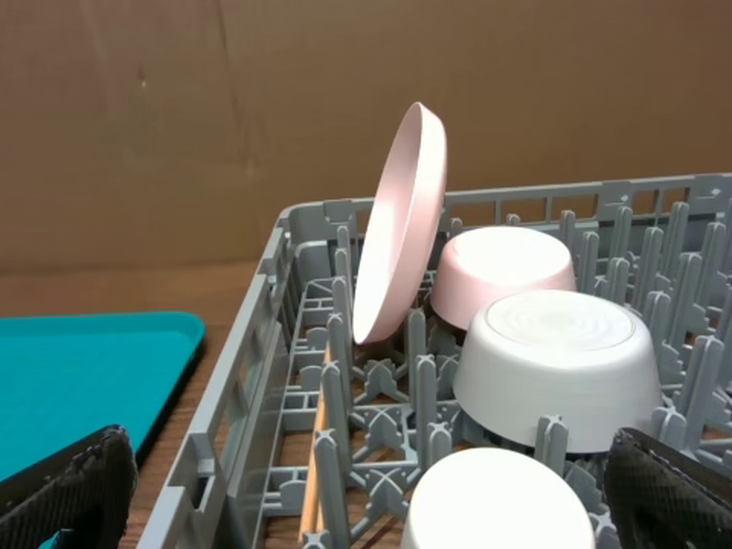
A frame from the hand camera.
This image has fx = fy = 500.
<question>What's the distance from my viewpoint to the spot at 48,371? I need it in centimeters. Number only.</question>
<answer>44.6</answer>
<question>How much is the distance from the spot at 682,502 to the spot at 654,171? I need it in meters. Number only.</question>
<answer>0.606</answer>
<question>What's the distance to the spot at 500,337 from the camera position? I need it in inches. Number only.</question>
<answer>10.6</answer>
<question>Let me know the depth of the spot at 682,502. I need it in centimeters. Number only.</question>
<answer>7.3</answer>
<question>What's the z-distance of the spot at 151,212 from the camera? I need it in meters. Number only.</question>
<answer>0.616</answer>
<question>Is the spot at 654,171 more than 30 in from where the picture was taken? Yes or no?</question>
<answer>No.</answer>
